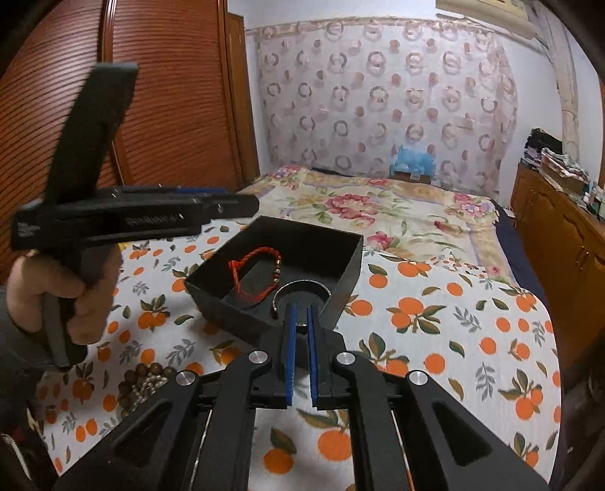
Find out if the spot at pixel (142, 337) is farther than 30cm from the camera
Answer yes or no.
no

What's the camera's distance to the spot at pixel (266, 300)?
about 24.3cm

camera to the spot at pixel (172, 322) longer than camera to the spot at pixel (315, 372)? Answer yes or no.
yes

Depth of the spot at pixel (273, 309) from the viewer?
about 22.6cm

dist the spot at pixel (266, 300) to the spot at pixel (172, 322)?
about 11.2cm

